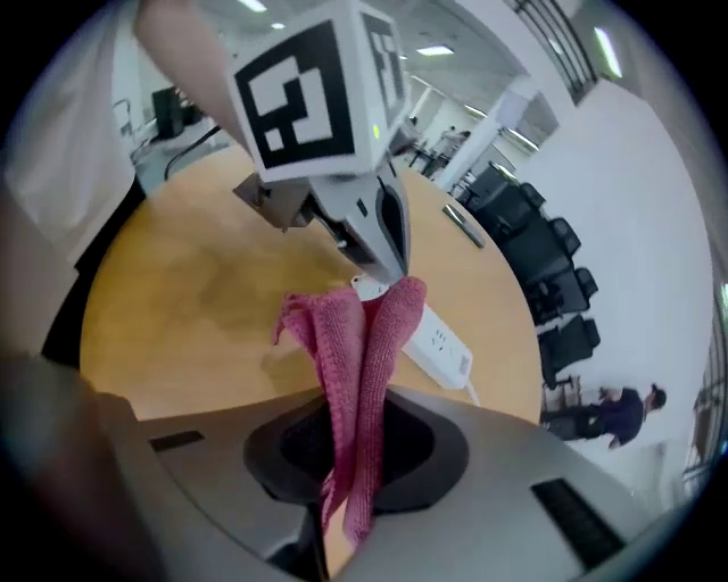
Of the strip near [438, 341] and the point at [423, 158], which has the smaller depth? strip near [438, 341]
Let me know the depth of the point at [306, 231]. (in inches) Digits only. 9
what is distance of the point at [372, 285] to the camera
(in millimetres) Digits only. 212
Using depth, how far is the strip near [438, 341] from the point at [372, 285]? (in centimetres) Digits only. 10
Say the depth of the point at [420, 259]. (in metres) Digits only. 0.29
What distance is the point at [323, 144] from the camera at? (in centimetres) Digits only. 7
